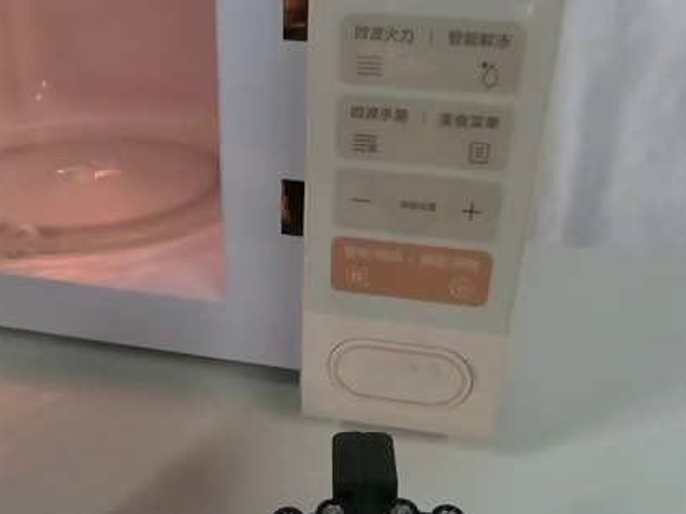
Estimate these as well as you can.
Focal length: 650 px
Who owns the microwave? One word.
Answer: Unknown
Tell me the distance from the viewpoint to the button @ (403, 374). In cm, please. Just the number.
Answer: 26.1
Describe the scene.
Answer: A white microwave with its inside lit in a pinkish glow sits on a pale surface. Its control panel has several grey keys, an orange key and an oval button at the bottom. A black gripper tip is visible at the bottom edge of the photo.
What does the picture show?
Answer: It shows a close view of a white microwave's control panel and part of its lit interior, with a black gripper in front.
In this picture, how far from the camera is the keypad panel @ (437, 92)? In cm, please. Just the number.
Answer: 21.0
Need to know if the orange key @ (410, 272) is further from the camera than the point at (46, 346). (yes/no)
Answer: No
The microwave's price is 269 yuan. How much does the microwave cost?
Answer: The microwave costs 269 yuan.
